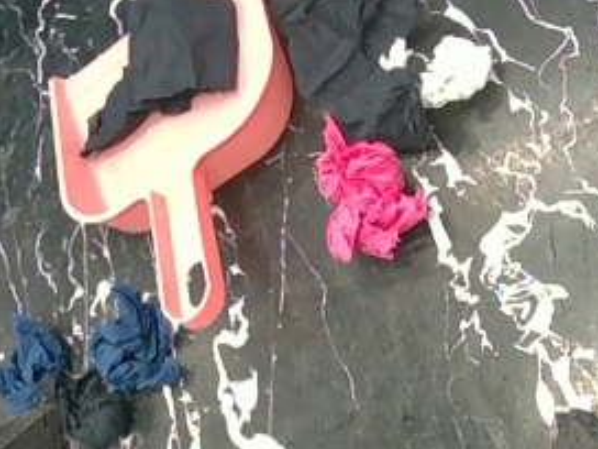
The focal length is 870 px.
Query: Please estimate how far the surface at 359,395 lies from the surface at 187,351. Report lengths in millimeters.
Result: 97 millimeters.
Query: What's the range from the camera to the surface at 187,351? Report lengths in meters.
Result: 0.415 meters.
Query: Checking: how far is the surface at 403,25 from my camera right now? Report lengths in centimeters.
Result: 37.9 centimeters.
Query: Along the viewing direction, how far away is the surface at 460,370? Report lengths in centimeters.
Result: 33.9 centimeters.
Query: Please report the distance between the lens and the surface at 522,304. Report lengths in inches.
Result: 13.1 inches.
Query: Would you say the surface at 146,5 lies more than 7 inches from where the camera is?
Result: Yes.
